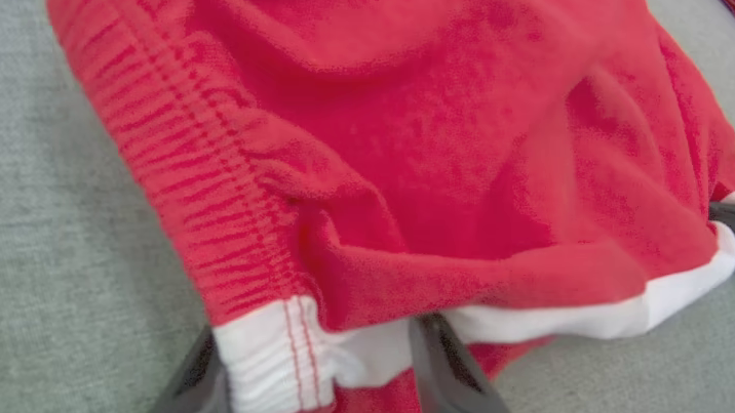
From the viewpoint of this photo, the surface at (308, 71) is 10.4 cm away.
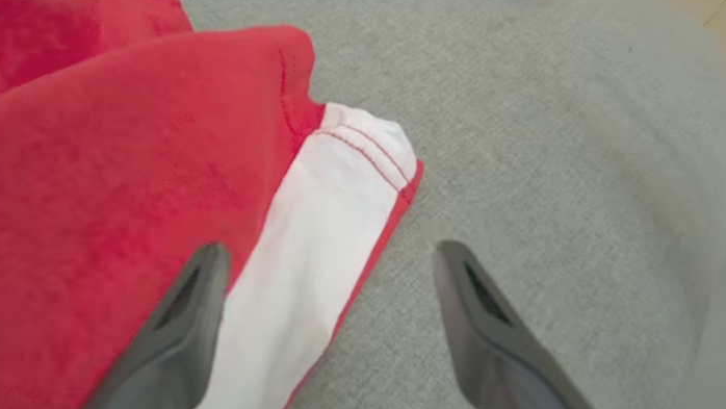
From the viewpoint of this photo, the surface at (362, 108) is 19.4 cm away.
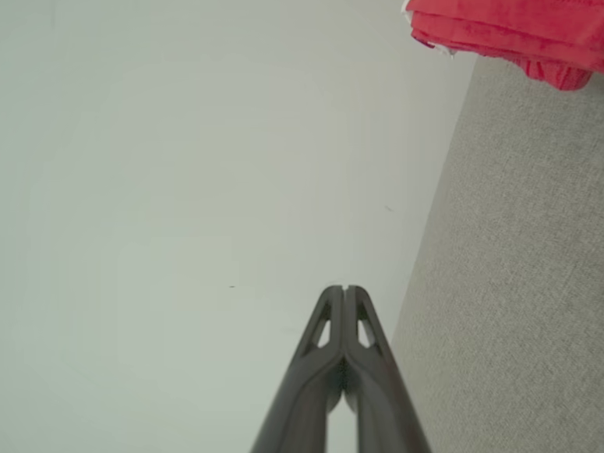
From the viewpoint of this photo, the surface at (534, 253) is 20.7 cm away.
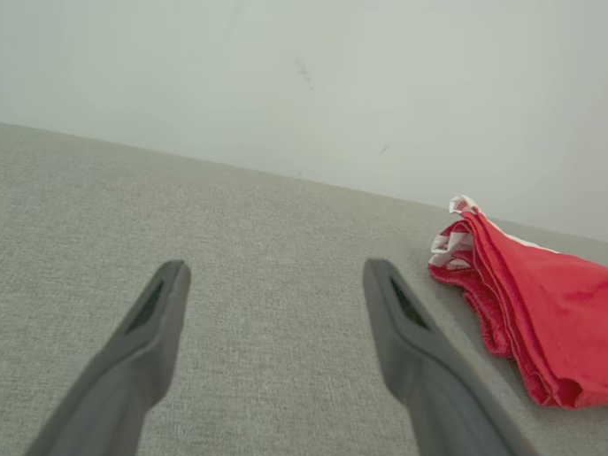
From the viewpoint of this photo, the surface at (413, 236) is 38.4 cm away.
